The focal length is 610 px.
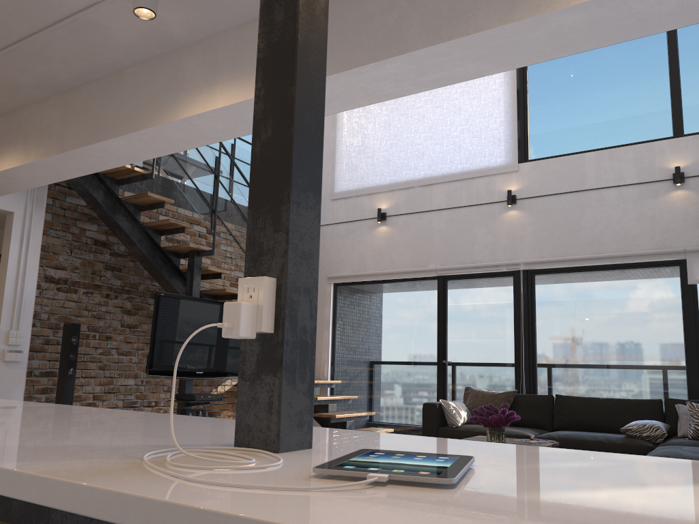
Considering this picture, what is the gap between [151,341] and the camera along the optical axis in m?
5.33

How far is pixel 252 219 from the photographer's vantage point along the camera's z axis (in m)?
1.11

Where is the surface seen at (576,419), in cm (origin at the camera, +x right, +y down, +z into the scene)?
(216, 141, 575)

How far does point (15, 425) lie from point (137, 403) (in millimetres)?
5264

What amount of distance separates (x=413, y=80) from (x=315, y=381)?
16.8 ft

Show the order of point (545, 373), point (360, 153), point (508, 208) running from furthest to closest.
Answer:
point (360, 153) → point (508, 208) → point (545, 373)

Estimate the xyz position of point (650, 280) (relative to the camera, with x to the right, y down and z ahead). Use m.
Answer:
(3.07, 0.10, 6.17)

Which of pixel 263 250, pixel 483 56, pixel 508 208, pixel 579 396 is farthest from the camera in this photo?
pixel 508 208

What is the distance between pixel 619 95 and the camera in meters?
6.61

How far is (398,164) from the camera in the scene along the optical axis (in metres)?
7.91

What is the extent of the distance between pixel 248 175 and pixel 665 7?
21.0 ft

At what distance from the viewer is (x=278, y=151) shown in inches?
43.6

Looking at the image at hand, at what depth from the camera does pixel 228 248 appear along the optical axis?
6193 mm

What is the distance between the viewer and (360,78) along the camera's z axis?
9.42 feet

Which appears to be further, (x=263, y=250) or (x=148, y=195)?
(x=148, y=195)

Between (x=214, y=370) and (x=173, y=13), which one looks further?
(x=214, y=370)

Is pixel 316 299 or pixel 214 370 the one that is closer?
pixel 316 299

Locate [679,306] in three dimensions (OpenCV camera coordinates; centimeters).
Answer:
(327, 34, 599)

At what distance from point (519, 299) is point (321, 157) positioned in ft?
19.7

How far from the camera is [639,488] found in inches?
30.3

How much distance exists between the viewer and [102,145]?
384 cm

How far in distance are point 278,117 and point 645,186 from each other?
6.08m

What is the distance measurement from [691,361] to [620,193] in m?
1.83
